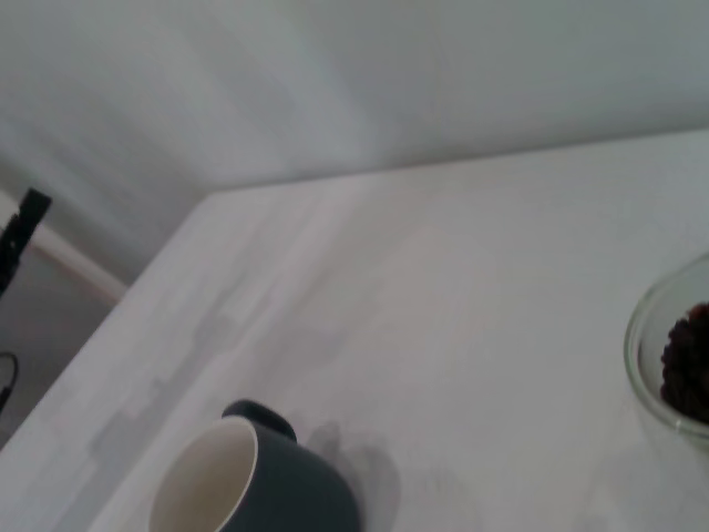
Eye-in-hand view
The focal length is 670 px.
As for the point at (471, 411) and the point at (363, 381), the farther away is the point at (363, 381).
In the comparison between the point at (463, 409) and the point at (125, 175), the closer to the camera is the point at (463, 409).
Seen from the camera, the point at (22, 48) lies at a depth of 816 mm.
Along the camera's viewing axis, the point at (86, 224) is 1239 mm out.
